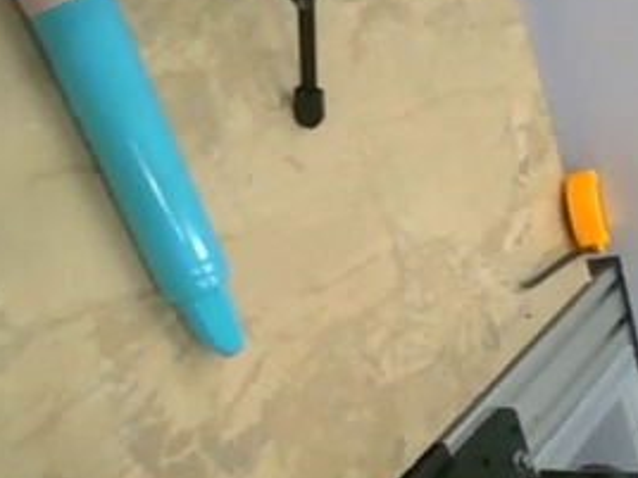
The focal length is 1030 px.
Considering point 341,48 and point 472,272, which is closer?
point 341,48

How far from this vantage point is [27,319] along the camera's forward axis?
0.401m

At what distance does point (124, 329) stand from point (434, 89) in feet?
0.948

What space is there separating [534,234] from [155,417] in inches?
14.46

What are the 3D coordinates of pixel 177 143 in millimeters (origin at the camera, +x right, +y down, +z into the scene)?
(-65, -43, 475)

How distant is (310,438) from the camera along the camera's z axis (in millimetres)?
523

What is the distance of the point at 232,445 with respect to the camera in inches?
18.89

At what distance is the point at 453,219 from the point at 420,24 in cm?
12.0

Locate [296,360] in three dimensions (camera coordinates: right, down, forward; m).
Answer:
(-0.012, 0.063, 0.521)

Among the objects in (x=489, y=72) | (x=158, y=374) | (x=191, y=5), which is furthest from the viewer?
(x=489, y=72)

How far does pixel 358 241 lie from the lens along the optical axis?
572 mm

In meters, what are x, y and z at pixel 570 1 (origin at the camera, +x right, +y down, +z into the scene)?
(0.177, -0.166, 0.750)

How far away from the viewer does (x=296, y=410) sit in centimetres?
51.7

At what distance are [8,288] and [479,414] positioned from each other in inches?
13.55

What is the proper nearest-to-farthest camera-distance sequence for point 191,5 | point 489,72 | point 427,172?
point 191,5 < point 427,172 < point 489,72

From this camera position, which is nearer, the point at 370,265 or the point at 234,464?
the point at 234,464

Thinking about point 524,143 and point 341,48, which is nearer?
point 341,48

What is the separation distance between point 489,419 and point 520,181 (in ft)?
0.564

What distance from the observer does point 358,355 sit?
1.842ft

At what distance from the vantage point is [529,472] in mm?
648

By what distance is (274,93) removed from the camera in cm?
53.1

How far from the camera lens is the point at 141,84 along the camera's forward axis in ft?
1.373

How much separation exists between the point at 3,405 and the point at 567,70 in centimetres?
52.1
